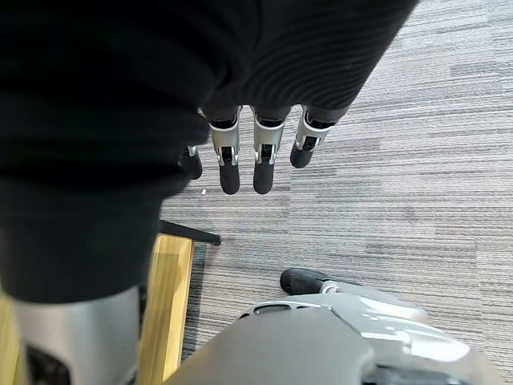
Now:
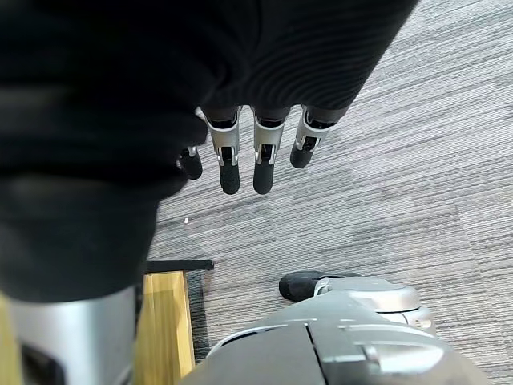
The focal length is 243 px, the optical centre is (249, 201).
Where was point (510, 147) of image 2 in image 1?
out of view
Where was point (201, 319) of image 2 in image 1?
[197, 290]
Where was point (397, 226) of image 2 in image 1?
[413, 249]
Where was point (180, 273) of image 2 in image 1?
[189, 241]
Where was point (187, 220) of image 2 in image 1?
[205, 192]
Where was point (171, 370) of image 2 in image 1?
[161, 330]
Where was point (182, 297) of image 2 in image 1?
[185, 265]
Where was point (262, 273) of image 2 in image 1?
[266, 261]
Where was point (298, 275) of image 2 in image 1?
[302, 272]
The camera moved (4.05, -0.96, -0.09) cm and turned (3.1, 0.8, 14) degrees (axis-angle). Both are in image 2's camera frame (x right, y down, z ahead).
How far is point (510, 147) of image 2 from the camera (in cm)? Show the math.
Match in image 1: out of view, so can't triangulate
Depth by eye: about 44.8 cm
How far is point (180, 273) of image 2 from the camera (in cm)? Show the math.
Match in image 1: (189, 241)
Lens distortion: small
With the camera's turn undone = (189, 241) rotated by (-3.1, -0.8, -14) degrees = (198, 269)
Shift in x = 198 - 180 = 18 px
Pixels from centre = 198 - 249 = -51 px
Depth = (focal length * move right - pixels from centre * move ahead) / shift = (243 * 4.05 - (-51) * (-0.09)) / 18 = (984.15 - 4.59) / 18 = 979.56 / 18 = 54.4 cm
